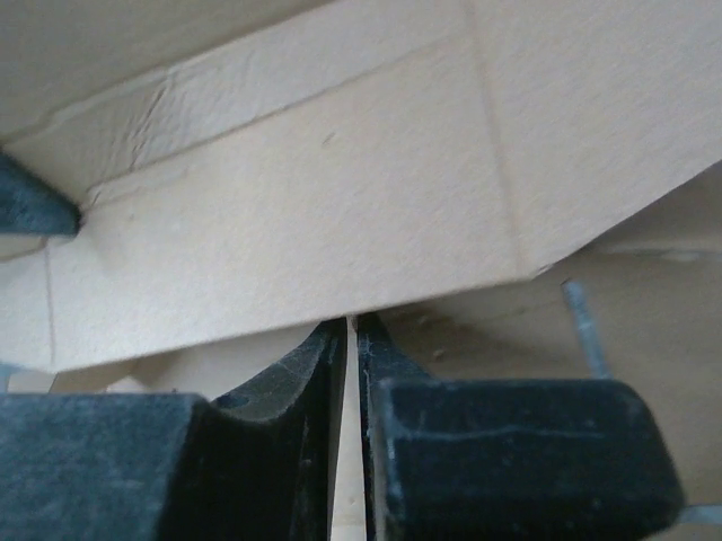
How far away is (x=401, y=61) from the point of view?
10.9cm

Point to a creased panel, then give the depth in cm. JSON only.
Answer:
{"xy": [316, 203], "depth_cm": 11.6}

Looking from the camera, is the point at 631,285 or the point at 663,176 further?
the point at 631,285

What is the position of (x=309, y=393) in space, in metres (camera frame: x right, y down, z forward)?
(-0.011, 0.024, 0.084)

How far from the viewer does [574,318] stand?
0.405 feet

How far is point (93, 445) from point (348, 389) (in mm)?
132

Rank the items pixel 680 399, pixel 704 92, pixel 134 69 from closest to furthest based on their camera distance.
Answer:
pixel 704 92 → pixel 680 399 → pixel 134 69

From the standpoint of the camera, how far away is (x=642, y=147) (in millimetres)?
84

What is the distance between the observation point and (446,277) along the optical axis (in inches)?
3.89

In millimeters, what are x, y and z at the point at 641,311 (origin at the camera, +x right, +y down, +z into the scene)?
(71, 12, 115)

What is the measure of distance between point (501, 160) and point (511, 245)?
18 millimetres

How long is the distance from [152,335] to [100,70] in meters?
0.083

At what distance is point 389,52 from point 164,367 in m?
0.175

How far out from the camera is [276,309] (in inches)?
4.66

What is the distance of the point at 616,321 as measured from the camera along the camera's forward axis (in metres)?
0.118

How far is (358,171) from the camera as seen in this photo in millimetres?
111

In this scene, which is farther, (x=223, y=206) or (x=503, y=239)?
(x=223, y=206)

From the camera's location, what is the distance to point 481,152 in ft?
0.320
